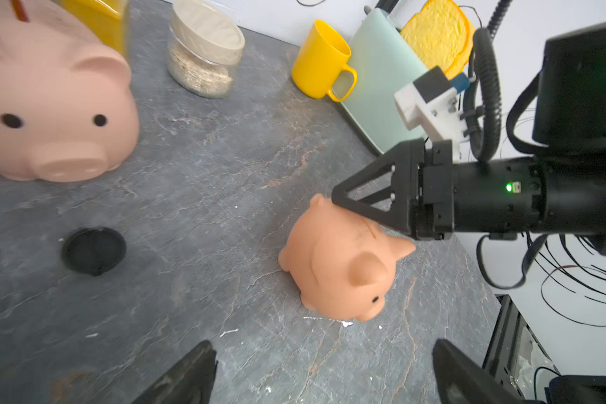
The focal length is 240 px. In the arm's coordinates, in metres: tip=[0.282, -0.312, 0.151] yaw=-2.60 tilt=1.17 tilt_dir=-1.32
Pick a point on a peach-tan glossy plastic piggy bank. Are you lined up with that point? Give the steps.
Peach-tan glossy plastic piggy bank: at (62, 105)
Spot straight below the gripper: (225, 369)
Gap right in the image ≈ -0.144 m
Gap up in the image ≈ 0.117 m
Image right, in the arm's axes = (cos(yaw), sin(yaw)) = (cos(-2.60), sin(-2.60)) = (-0.857, -0.516)
Image up, in the arm's axes = (-sin(yaw), cos(yaw)) = (0.516, -0.857)
Move = gap right * image right + gap up * image up = -0.144 * (-0.857, -0.516) + 0.117 * (0.516, -0.857) = (0.184, -0.026) m
New position = tip + move = (0.282, -0.312) + (0.184, -0.026) = (0.466, -0.338) m
Length of the move = sqrt(0.184^2 + (-0.026)^2) = 0.186 m
Lined up (within 0.02 m)? 0.186 >= 0.02, so no
